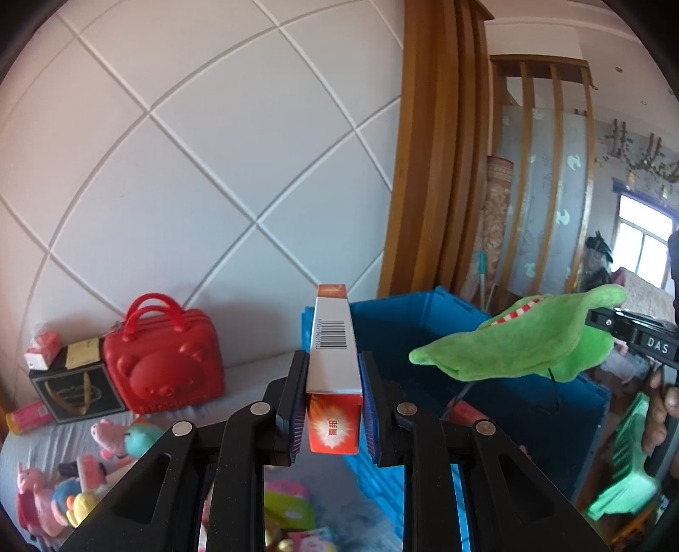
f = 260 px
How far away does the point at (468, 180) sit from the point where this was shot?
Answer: 0.882 metres
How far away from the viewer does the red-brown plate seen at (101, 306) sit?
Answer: There isn't a red-brown plate in this view.
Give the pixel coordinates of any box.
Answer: (333, 339)
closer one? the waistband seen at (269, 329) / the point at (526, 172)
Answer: I can't see the waistband here.
